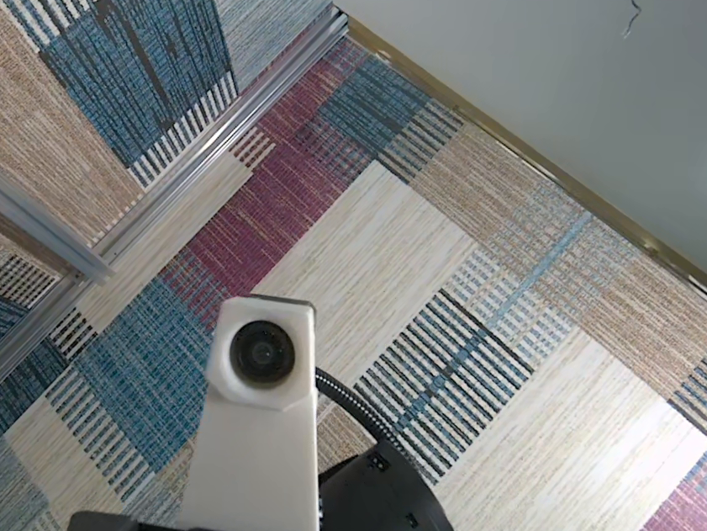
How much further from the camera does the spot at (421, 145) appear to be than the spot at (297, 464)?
roughly 72.5cm

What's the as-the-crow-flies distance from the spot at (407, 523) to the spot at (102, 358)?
roughly 70.7cm

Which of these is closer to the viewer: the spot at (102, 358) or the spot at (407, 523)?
the spot at (407, 523)

